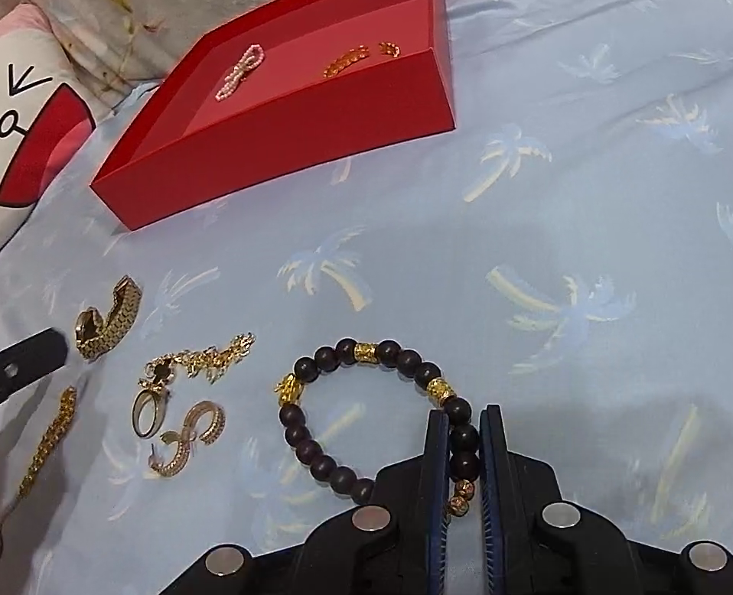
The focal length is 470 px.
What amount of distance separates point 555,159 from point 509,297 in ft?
0.262

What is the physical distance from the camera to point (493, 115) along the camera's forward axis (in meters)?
0.231

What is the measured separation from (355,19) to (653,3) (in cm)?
26.2

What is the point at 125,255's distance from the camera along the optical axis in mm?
292

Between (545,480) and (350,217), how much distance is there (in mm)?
157

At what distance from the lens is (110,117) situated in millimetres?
590

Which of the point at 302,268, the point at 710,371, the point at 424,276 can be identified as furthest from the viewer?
the point at 302,268

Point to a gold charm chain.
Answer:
(194,365)

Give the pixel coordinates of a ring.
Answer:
[148,411]

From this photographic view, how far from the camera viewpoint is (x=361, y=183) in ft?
0.756

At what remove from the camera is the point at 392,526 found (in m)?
0.070

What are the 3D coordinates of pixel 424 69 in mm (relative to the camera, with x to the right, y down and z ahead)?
(23, -109, 206)

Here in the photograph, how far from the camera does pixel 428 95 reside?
0.218 meters

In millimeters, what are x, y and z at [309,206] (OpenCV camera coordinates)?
(-29, -45, 234)

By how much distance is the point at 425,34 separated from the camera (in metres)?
0.320

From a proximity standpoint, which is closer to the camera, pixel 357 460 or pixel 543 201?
pixel 357 460

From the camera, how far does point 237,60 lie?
44.0 centimetres

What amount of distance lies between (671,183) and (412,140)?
0.134 meters

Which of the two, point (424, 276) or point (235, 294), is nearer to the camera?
point (424, 276)
